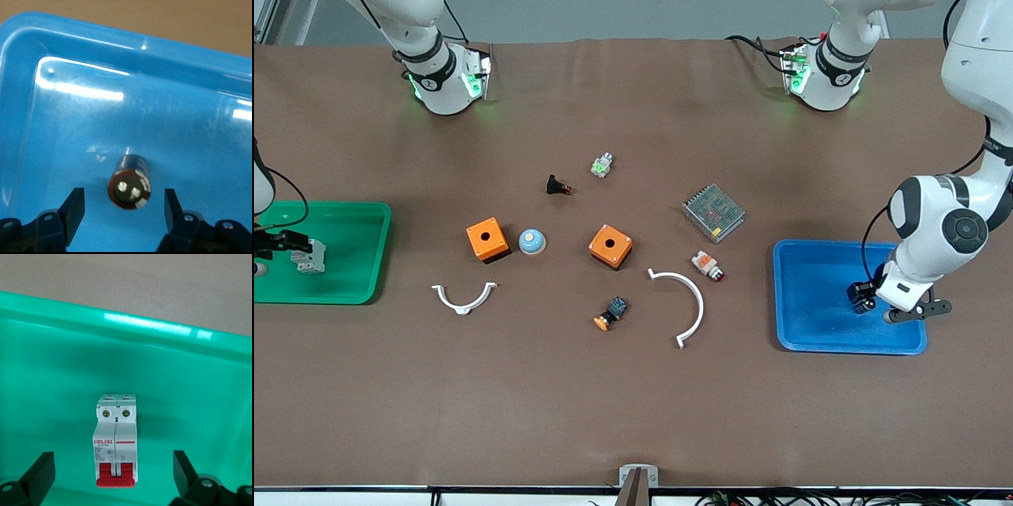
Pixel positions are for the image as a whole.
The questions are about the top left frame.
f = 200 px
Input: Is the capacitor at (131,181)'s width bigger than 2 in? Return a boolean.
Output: false
